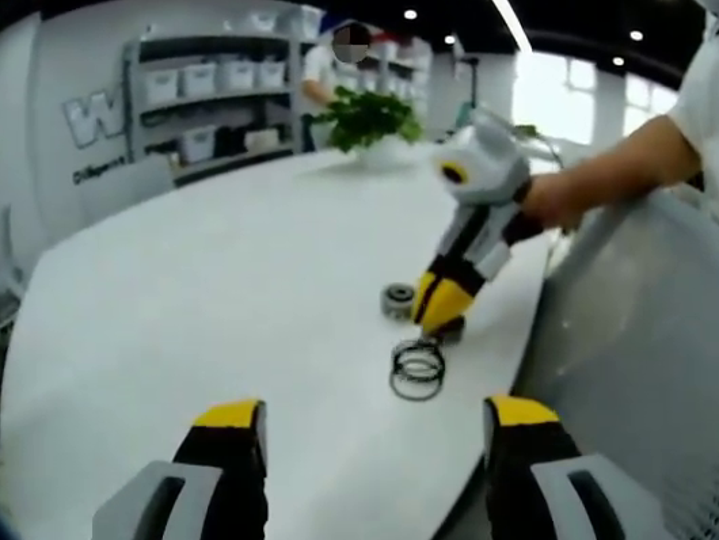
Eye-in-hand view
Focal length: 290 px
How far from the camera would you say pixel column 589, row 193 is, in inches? 9 in
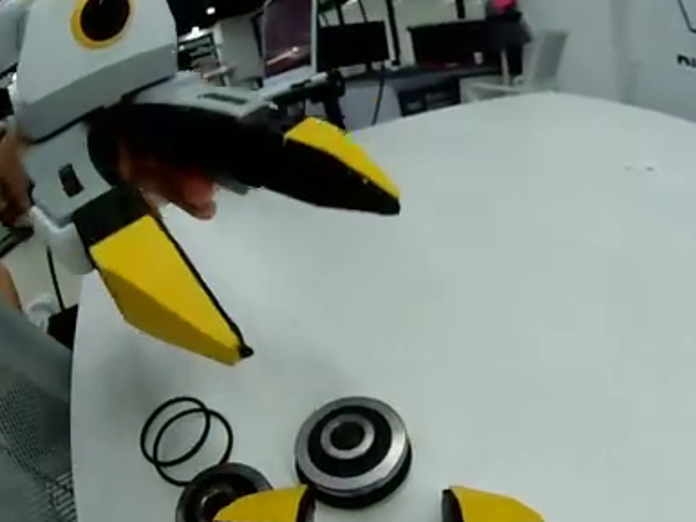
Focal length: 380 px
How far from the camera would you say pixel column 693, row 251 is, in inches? 8 in
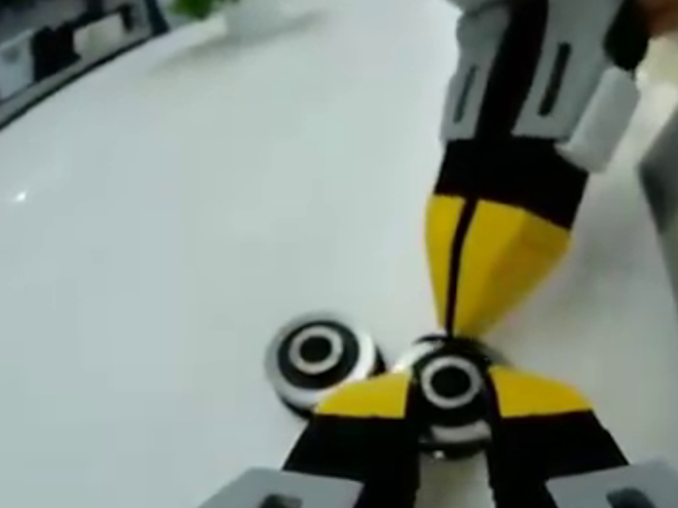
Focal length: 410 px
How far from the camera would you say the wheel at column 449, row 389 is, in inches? 5 in
